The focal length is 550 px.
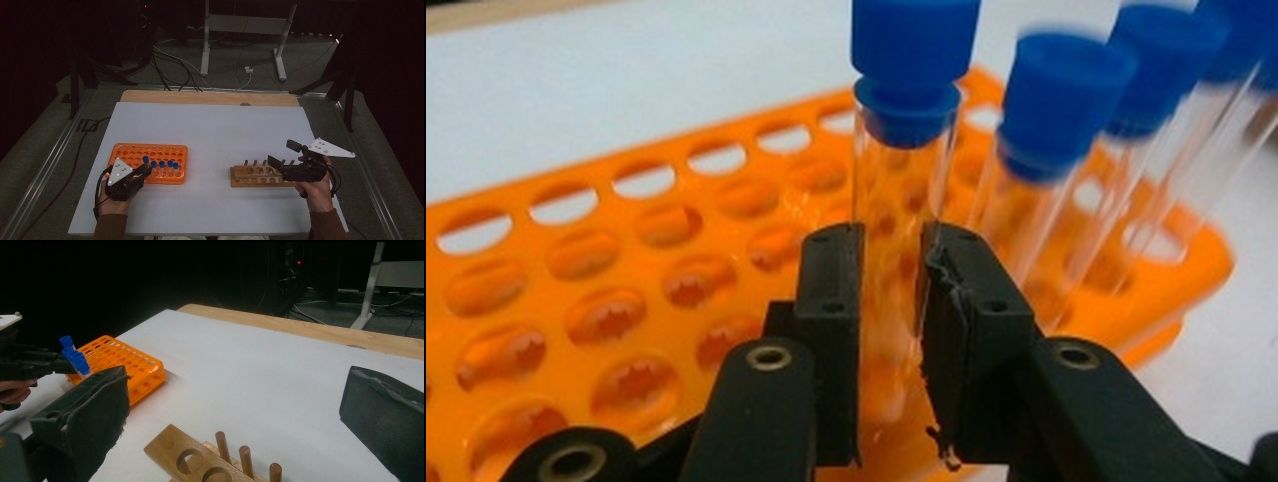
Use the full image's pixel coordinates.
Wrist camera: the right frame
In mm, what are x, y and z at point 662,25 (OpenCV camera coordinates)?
(-116, -131, 336)

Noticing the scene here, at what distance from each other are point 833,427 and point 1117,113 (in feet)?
0.225

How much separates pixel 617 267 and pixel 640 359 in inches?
1.13

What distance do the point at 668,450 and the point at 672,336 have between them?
61mm

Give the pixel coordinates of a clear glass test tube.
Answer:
[896,219]

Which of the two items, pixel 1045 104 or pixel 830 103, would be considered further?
pixel 830 103

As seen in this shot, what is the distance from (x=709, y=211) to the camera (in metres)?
0.152

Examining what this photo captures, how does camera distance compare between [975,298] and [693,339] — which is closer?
[975,298]

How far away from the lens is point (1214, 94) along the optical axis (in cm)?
10.6

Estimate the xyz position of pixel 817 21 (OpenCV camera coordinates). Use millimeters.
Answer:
(-22, -139, 351)

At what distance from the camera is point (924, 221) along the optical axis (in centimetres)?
8.1

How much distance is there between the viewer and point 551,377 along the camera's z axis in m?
0.114

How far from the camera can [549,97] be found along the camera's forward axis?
0.275 m

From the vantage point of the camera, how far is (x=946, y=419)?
0.082 m

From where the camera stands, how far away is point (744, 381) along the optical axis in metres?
0.066

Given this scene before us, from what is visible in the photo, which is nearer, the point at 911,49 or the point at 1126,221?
the point at 911,49

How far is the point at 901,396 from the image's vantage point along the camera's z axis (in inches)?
3.73

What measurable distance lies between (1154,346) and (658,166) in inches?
6.19
